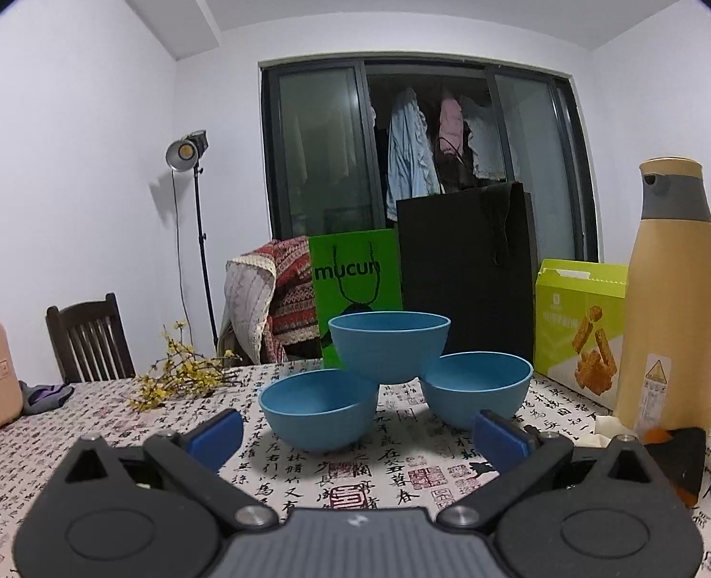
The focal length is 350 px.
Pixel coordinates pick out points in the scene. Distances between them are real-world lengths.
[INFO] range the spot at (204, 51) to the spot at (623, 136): 3.32 metres.
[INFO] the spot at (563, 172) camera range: 2.34 metres.
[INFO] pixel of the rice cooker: Can't see any rice cooker.
